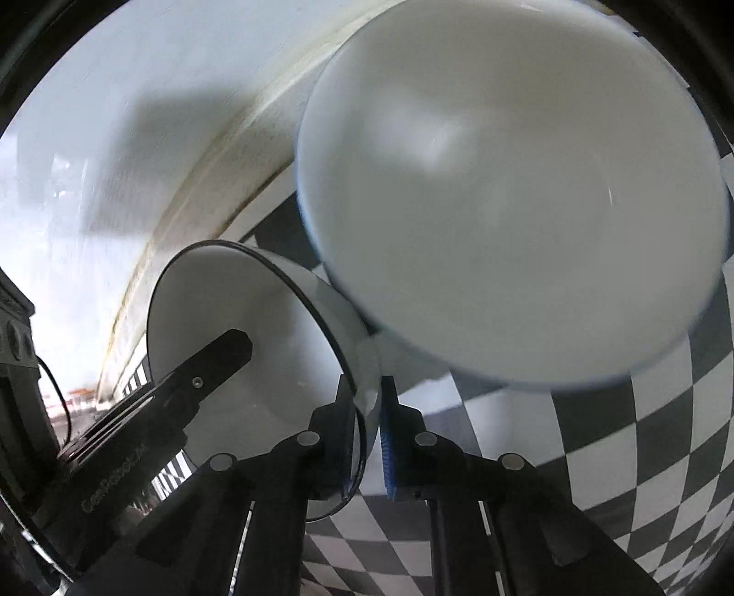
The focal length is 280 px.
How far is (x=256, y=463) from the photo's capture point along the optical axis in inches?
2.76

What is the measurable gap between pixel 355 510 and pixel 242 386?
0.372ft

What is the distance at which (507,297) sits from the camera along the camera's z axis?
10.8 centimetres

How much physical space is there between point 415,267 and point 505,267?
0.128ft

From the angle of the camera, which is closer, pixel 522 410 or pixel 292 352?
pixel 522 410

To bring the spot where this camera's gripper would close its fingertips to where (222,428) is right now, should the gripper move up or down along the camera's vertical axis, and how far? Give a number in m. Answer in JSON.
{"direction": "down", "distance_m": 0.044}

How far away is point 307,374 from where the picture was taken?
167 millimetres

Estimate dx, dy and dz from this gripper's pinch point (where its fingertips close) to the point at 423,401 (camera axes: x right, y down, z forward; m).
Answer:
(0.026, 0.008, -0.001)

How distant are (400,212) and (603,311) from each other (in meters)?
0.099

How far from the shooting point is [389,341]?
13.2 centimetres

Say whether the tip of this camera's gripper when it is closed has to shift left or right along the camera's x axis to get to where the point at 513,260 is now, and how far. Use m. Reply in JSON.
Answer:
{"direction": "right", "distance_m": 0.060}

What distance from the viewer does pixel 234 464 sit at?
0.223 ft

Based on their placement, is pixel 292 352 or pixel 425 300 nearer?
pixel 425 300

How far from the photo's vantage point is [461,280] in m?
0.116

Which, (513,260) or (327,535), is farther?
(327,535)

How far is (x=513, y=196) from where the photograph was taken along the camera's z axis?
0.337 ft

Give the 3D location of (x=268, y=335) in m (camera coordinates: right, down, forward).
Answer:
(-0.060, 0.017, 0.169)

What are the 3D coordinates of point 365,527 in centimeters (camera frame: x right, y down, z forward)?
(0.0, 15.0, 15.2)

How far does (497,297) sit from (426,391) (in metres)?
0.054

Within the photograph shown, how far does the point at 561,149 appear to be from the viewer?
0.090 m

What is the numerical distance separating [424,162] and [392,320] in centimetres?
7.3

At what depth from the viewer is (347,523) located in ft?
0.521

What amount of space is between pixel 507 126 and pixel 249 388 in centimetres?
21.0

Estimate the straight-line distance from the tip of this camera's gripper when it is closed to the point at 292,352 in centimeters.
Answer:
6.1

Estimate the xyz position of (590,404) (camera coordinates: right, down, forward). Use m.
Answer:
(0.101, 0.043, 0.092)
